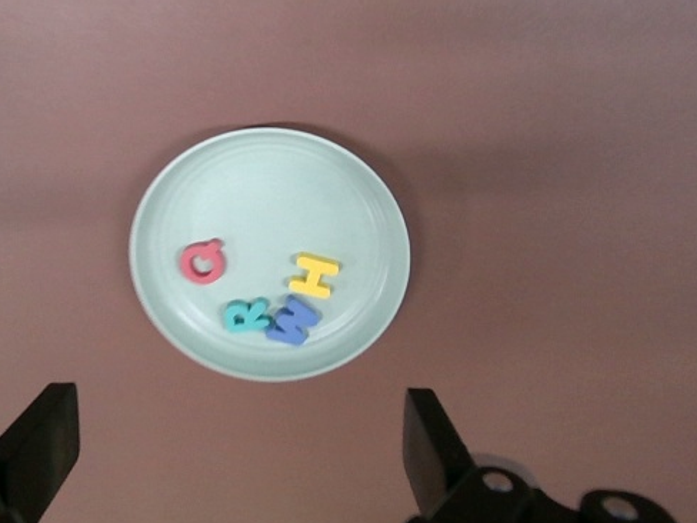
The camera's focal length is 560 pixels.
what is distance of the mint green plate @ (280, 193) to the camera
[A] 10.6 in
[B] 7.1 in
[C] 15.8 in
[C] 15.8 in

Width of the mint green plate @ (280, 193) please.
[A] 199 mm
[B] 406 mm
[A] 199 mm

